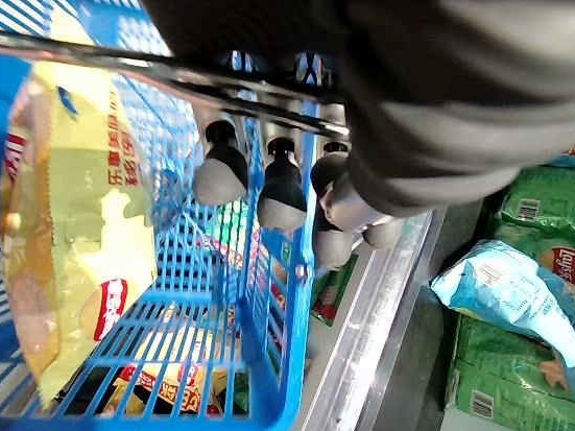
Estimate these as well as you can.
The scene depth at the spot at column 466, row 367 is 41.9 cm.
The range from the camera to the spot at column 553, row 388 is 37.2 cm.
Comparing the spot at column 446, row 239 with the spot at column 211, row 68, the object at greater depth is the spot at column 446, row 239.
The depth of the spot at column 266, row 8 is 6.8 cm.
The distance from the camera to the spot at column 496, row 329 is 41.6 cm.
Along the camera's viewing axis, the spot at column 159, row 6 is 7.5 cm out.
